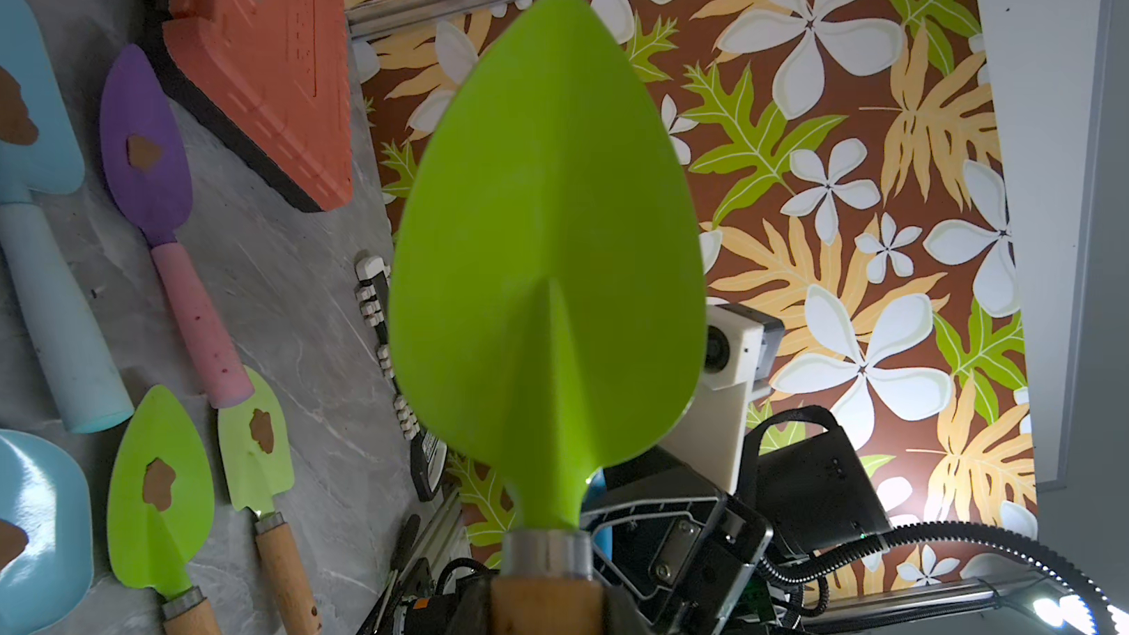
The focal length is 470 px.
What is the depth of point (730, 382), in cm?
21.4
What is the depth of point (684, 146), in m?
0.743
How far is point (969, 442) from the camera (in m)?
0.748
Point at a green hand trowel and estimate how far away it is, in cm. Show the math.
Location: (548, 283)
Edge pixels: (402, 384), (695, 384)
Size in the image = 695 - 402 = 293 px
Real size ~ 6.3 cm
Depth = focal length * real size / size in the image = 470 * 6.3 / 293 = 10.1 cm
